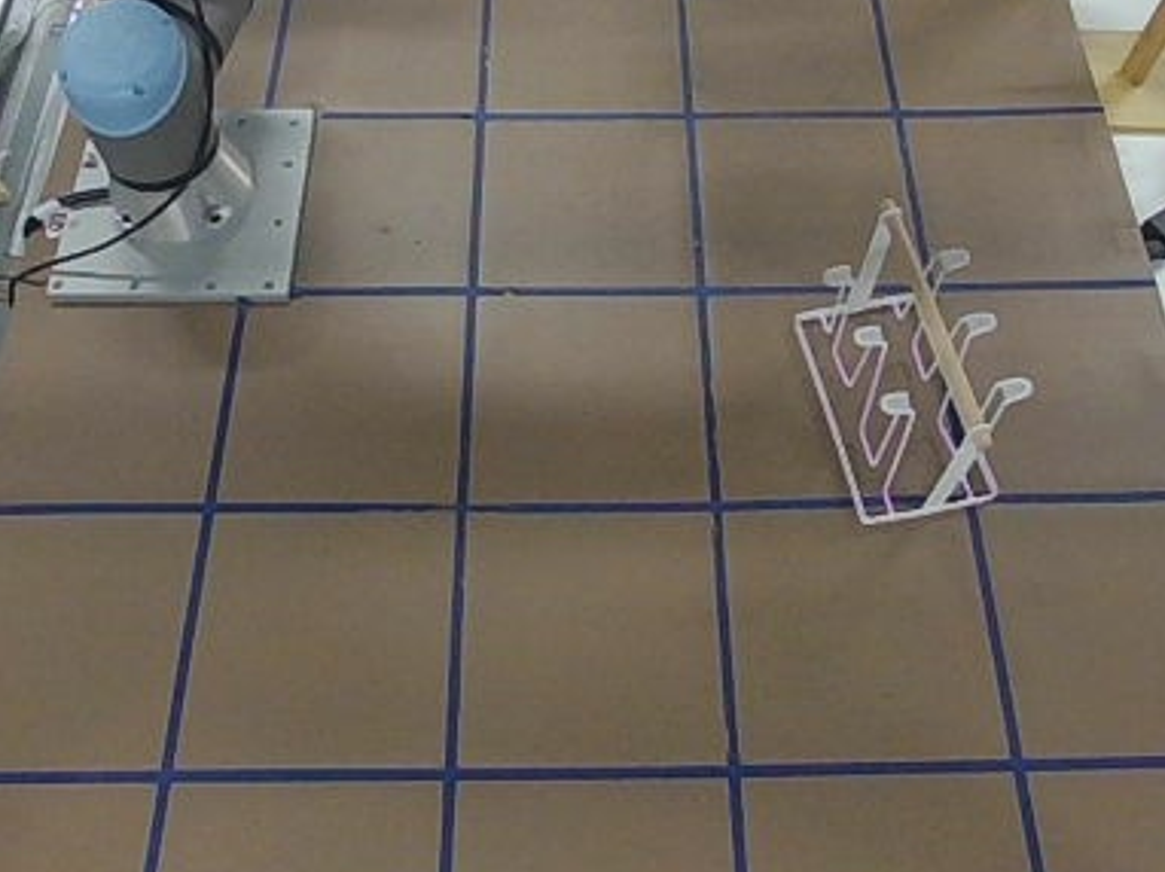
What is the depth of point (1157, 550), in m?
1.034
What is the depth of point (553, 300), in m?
1.177
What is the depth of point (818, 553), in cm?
103.9
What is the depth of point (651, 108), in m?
1.304
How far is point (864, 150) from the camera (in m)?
1.269
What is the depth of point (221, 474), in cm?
108.4
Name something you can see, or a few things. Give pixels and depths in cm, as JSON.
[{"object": "black power adapter", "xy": [1163, 230], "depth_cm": 128.2}, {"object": "white wire cup rack", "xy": [888, 358], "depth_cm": 114.0}, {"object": "wooden mug tree stand", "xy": [1148, 74], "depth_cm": 139.5}]
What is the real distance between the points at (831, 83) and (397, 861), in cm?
94.1
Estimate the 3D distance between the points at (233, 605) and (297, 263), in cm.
36.7
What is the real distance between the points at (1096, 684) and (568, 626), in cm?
46.1
